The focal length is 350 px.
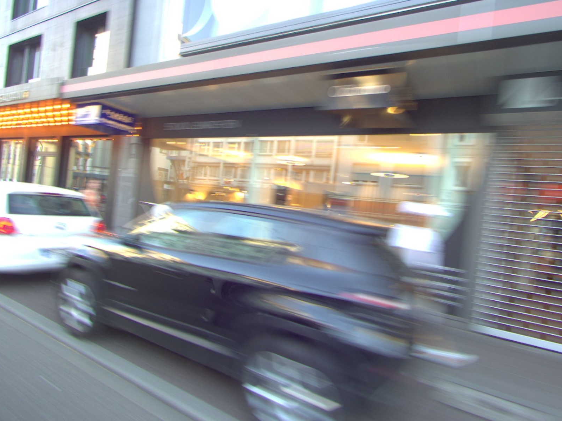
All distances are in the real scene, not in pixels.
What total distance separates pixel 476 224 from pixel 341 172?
6.99 m

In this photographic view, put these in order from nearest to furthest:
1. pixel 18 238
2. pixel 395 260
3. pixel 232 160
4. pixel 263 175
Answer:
pixel 395 260 → pixel 18 238 → pixel 263 175 → pixel 232 160

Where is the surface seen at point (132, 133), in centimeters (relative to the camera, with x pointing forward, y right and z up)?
(904, -383, 191)

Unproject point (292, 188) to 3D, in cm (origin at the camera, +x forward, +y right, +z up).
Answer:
(1726, 59, 104)

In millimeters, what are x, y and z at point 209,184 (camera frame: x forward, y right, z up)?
(12067, -2488, 861)

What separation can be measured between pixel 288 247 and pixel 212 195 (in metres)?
10.2

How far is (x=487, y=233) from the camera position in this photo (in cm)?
511

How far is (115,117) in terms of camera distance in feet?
28.4

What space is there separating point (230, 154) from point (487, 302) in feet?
26.3

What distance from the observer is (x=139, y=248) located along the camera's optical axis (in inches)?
125

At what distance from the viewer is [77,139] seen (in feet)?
38.6

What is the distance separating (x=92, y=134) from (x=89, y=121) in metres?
2.74

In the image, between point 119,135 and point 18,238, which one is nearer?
point 18,238

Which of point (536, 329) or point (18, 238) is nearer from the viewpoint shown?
point (18, 238)

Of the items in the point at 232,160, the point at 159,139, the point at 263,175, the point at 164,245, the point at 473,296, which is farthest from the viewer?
the point at 232,160

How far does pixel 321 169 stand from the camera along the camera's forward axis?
12.0 m

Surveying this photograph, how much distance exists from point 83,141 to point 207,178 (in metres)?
4.12

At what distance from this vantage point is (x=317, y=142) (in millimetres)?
7712

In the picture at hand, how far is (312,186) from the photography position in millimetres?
18564

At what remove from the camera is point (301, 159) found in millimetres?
10254

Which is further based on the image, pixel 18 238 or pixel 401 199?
pixel 401 199

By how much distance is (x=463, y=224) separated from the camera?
5280 millimetres

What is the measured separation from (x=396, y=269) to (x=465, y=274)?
3435mm
